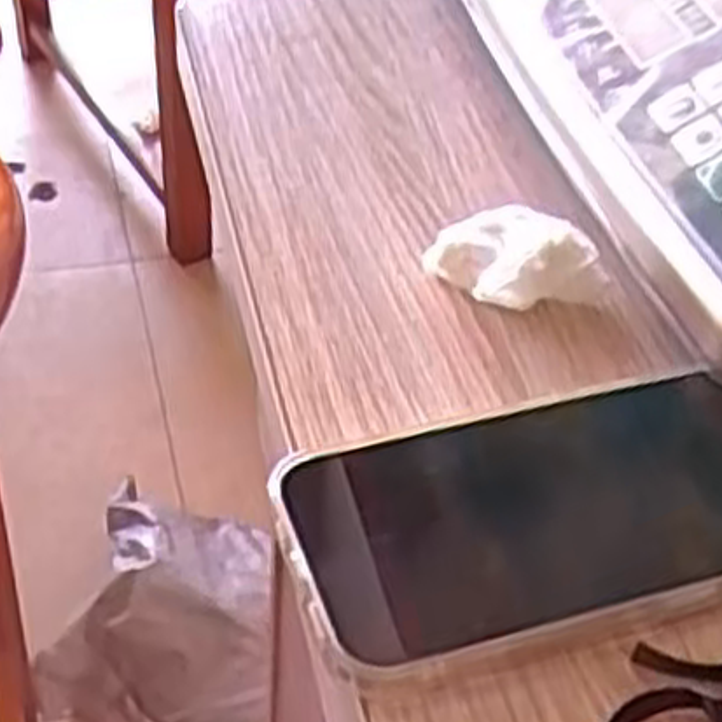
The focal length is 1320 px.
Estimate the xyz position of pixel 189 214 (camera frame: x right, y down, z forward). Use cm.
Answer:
(-19.7, -16.9, 152.0)

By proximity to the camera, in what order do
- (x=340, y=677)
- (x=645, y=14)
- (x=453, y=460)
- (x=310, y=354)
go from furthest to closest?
(x=645, y=14), (x=310, y=354), (x=453, y=460), (x=340, y=677)

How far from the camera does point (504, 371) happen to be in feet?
1.340

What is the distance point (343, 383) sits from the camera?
1.312ft

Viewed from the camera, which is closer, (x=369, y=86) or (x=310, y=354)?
(x=310, y=354)

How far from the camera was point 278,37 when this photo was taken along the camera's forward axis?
1.792 ft

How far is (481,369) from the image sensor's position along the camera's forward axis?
0.410 meters

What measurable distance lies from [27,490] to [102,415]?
108mm

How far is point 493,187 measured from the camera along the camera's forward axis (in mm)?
484

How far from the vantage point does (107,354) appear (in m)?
1.451

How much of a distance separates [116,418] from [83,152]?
516 millimetres

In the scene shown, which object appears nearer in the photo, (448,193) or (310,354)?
(310,354)

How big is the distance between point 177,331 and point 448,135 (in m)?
0.998

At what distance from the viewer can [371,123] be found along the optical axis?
503 millimetres

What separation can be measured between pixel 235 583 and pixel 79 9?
1.043 meters

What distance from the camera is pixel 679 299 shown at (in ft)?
1.359

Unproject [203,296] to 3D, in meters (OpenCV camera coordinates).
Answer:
(-0.182, -0.075, 1.526)

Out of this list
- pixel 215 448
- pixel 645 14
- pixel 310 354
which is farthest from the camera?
pixel 215 448

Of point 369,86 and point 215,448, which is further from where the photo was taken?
point 215,448

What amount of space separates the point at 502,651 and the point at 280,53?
0.302 metres

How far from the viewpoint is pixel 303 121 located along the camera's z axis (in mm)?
512

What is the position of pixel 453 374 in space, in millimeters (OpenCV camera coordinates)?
(29, 4, 408)

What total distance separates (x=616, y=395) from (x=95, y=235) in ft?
4.167
